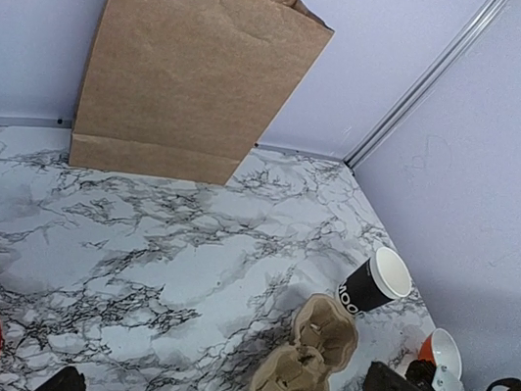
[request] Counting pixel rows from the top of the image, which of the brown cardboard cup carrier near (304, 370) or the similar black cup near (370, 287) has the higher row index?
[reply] the brown cardboard cup carrier
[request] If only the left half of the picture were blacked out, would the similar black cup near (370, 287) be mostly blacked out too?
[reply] no
